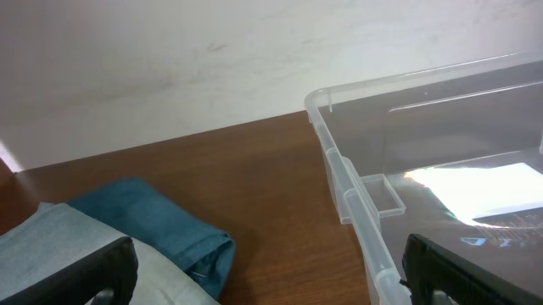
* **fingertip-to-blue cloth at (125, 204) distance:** 0.309 meters
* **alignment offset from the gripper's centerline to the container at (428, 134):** 0.198 meters to the right / 0.059 meters down
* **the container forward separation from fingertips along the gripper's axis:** 0.252 meters
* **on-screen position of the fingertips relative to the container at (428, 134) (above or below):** below
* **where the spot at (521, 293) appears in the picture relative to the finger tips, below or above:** below
